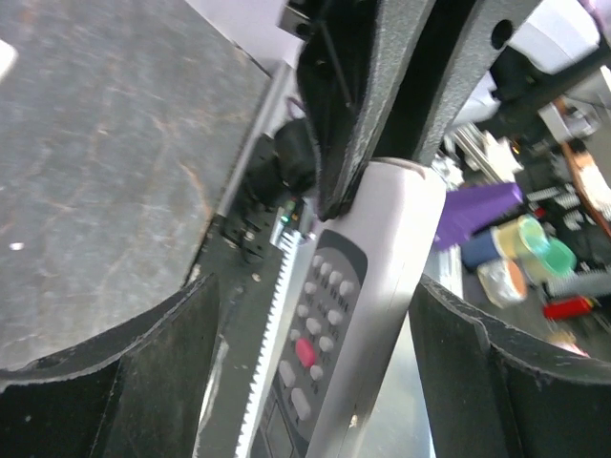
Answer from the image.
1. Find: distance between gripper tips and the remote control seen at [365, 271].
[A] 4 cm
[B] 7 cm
[A] 4 cm
